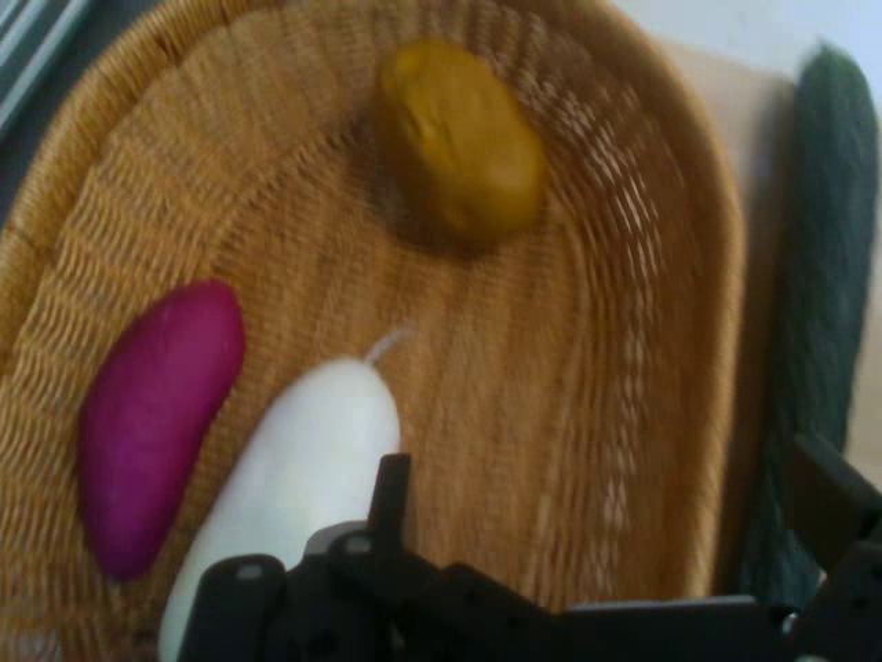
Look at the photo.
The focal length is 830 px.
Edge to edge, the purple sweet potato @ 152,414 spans 45 millimetres.
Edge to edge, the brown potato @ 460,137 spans 59 millimetres.
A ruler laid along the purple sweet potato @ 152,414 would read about 109 millimetres.
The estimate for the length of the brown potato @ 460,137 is 91 millimetres.
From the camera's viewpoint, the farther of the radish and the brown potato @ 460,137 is the brown potato.
